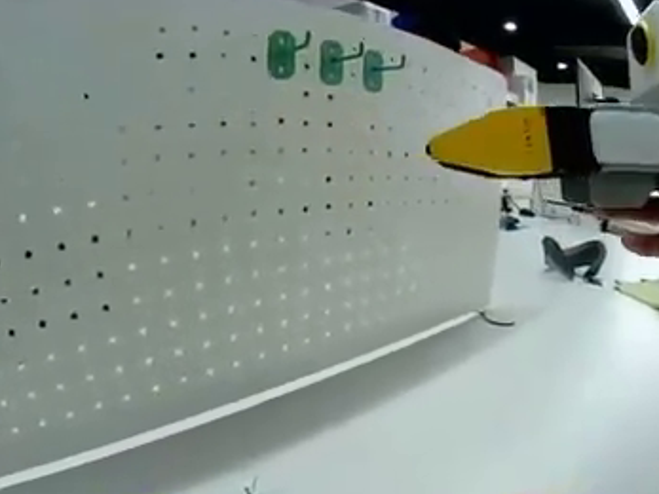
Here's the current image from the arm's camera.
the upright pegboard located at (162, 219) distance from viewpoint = 0.281 m
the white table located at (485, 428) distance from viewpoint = 0.315 m
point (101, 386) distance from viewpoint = 0.264 m
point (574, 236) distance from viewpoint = 1.431 m
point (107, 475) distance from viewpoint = 0.246 m
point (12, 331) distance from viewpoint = 0.216 m
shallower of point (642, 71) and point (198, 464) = Point (642, 71)
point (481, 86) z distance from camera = 0.489 m
